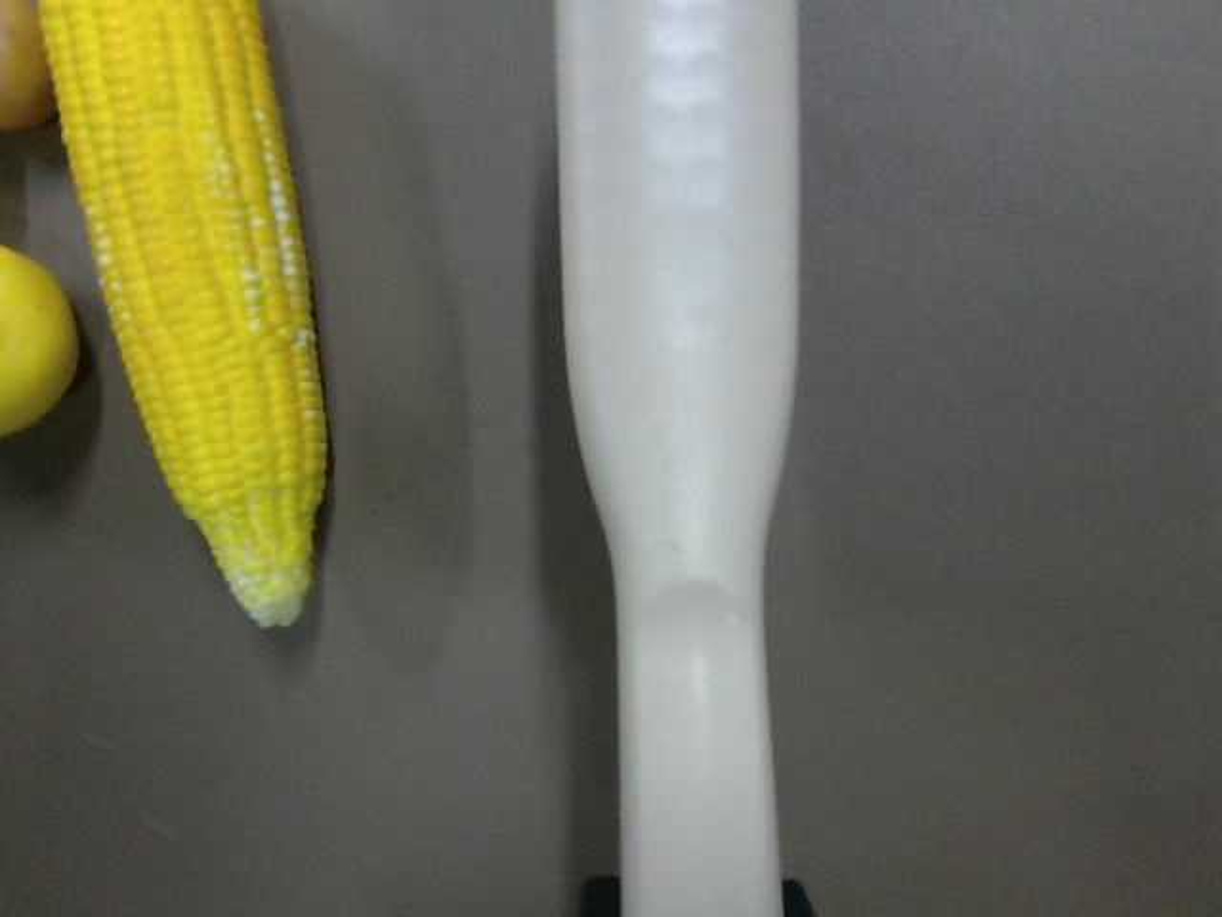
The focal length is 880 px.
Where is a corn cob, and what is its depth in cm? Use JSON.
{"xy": [163, 81], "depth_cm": 21.6}
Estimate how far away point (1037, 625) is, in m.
0.226
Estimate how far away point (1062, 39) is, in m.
0.218
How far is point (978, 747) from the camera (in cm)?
23.0
